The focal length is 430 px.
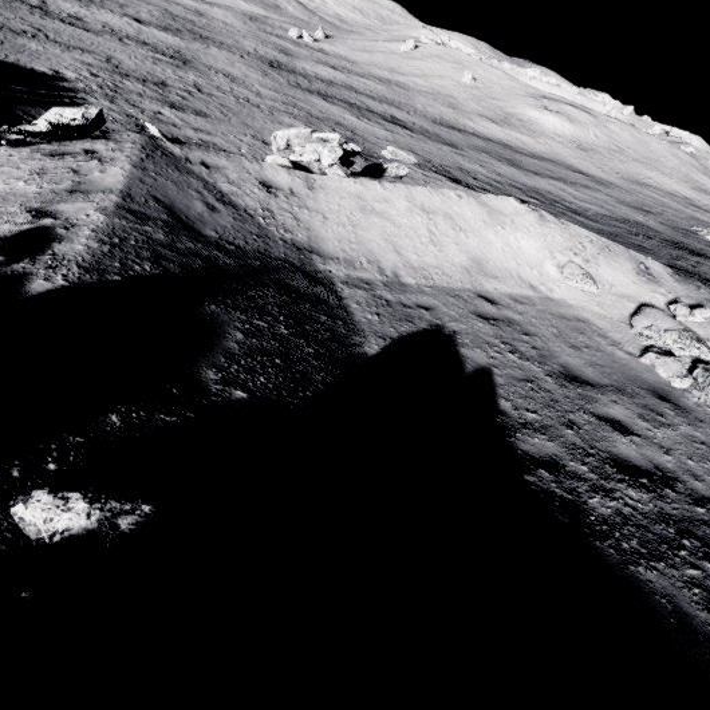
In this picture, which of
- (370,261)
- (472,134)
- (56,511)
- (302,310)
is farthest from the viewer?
(472,134)

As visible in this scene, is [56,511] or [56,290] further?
[56,290]

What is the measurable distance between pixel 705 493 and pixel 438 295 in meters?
5.71

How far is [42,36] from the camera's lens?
4093 cm

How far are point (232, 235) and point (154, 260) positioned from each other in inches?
89.5

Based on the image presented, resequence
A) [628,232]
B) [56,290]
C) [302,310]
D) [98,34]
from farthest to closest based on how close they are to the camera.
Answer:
1. [98,34]
2. [628,232]
3. [302,310]
4. [56,290]

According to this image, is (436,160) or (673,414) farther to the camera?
(436,160)

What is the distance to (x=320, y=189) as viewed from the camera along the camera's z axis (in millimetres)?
10909

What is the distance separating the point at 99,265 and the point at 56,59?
42.7 metres

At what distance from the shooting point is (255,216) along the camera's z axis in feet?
30.6

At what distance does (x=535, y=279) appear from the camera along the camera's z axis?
432 inches

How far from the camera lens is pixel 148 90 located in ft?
119

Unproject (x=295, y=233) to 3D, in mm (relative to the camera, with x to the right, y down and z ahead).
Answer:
(-1253, -2591, 9397)

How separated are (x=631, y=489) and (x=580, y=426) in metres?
1.16

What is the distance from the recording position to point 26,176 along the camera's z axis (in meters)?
8.25

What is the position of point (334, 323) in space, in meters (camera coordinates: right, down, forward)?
(-0.32, -0.51, 7.05)

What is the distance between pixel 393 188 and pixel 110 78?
119 ft

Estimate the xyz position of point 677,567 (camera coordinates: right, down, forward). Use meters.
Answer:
(3.40, 2.23, 4.26)

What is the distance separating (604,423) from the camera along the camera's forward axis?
251 inches

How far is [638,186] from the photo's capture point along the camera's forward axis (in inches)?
3040

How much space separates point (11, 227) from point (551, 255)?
37.8ft

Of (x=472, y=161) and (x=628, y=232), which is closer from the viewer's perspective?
(x=628, y=232)

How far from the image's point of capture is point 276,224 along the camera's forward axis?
9386 mm
